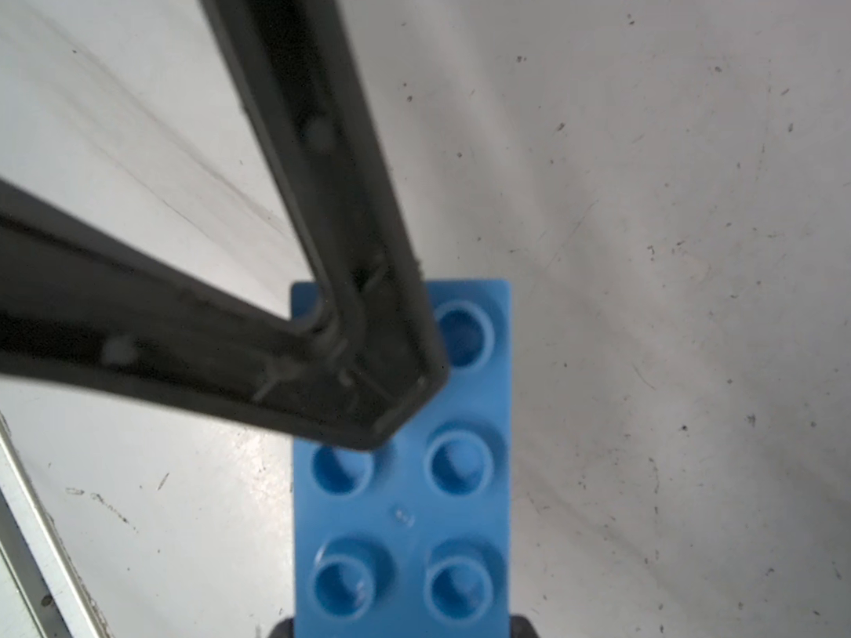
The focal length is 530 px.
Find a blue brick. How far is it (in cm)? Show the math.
Location: (401, 515)
Edge pixels: (294, 512), (508, 514)
Apparent span = sqrt((508 - 294)^2 + (514 - 512)^2) = 214 px
True span ≈ 3.0 cm
Depth = focal length * true span / apparent span = 530 * 3.0 / 214 = 7.4 cm
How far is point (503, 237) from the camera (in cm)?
16.8
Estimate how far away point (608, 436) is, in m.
0.166
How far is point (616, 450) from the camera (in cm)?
16.6
